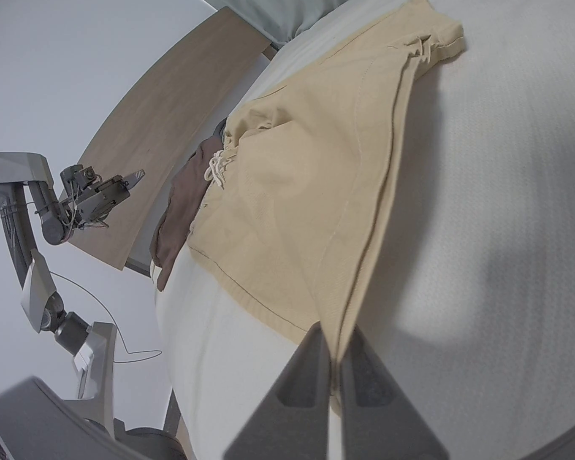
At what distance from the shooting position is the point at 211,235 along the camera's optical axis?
12.07 inches

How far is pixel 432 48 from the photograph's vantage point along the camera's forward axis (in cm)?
10.4

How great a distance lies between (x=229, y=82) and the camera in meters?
1.038

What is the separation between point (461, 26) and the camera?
0.277 feet

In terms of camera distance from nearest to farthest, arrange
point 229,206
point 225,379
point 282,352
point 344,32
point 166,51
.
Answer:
point 282,352, point 225,379, point 229,206, point 344,32, point 166,51

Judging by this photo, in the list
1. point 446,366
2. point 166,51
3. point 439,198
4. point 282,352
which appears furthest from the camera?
point 166,51

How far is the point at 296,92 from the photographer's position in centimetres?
14.7

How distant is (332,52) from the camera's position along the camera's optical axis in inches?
12.24

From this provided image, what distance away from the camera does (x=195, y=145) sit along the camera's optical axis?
1.009 meters

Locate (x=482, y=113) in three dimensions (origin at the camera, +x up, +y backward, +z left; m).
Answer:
(0.064, -0.080, -0.106)

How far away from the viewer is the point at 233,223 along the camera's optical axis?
26.0 centimetres

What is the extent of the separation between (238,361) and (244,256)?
0.304ft

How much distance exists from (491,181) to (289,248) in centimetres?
12.9

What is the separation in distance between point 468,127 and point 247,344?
0.702 ft

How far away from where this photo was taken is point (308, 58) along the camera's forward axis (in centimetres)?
45.4

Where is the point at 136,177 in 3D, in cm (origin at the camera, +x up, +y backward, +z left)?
(9.4, -38.5, 29.6)

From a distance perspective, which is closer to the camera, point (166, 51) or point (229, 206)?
point (229, 206)

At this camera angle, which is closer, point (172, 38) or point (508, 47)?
point (508, 47)

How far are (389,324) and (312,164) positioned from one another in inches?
4.36

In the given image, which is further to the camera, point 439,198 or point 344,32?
point 344,32

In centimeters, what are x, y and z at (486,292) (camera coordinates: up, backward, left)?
(-2.7, -6.1, -7.4)

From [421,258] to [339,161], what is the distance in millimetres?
75

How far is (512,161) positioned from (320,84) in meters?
0.121
